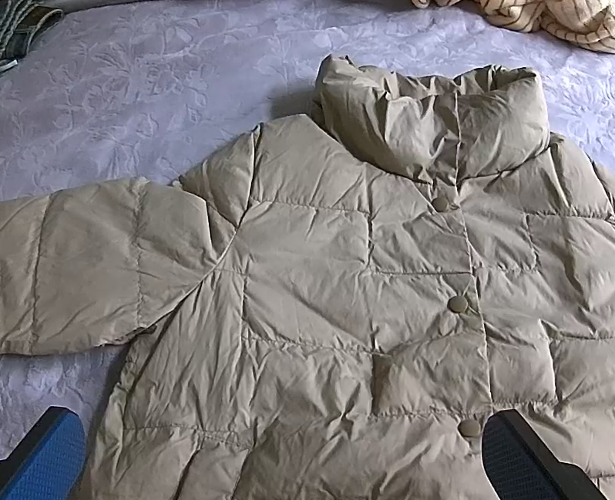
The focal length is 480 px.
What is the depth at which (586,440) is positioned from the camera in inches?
11.37

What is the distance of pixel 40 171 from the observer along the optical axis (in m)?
0.456

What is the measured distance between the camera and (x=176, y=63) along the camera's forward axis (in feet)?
1.801

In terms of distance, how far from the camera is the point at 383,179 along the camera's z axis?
430mm

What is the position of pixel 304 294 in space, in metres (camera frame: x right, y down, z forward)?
(-0.003, 0.035, 0.377)

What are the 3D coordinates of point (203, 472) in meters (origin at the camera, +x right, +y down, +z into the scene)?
(-0.070, 0.153, 0.295)

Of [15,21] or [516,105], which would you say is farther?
[15,21]

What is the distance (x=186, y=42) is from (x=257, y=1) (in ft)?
0.446

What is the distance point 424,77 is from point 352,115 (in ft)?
0.438

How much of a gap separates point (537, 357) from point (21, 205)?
489 millimetres

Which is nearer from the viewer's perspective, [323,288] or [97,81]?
[323,288]

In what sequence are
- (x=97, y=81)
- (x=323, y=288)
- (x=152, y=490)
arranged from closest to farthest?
(x=152, y=490) < (x=323, y=288) < (x=97, y=81)

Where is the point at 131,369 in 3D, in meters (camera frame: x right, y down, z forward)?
(-0.139, 0.094, 0.348)

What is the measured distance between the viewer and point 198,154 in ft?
1.544

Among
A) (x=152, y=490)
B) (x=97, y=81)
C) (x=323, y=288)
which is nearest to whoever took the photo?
(x=152, y=490)

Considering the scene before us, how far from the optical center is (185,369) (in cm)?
33.9

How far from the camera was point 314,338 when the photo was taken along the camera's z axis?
0.356m

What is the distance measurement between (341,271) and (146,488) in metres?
0.227

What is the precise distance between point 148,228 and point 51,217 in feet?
0.344

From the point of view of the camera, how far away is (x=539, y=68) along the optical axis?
55.1 centimetres

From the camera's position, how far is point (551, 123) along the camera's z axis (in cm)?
49.0

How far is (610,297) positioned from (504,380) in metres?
0.137
